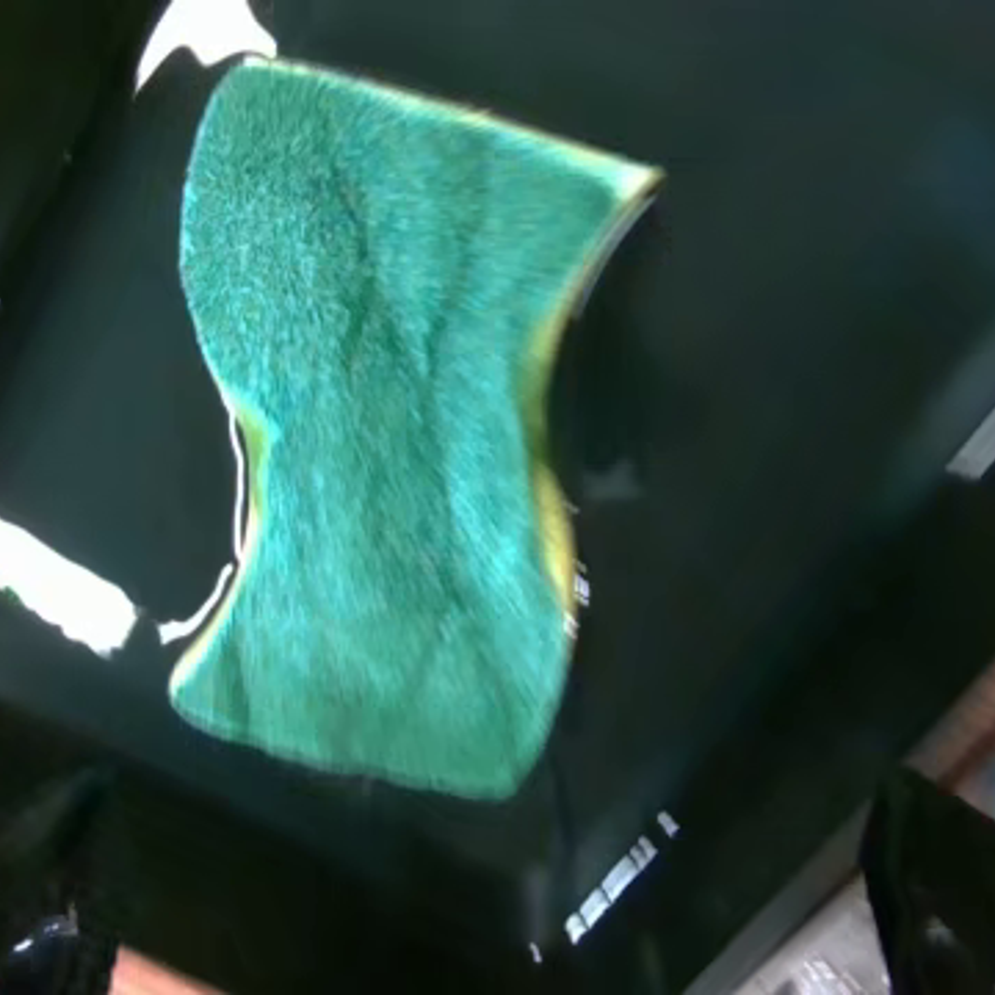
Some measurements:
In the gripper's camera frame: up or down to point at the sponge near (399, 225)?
Up.
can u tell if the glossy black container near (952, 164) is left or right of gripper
Right.
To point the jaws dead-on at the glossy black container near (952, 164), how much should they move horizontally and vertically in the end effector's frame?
0.082 meters right and 0.056 meters up.
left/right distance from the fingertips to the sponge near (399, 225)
0.014 meters left.
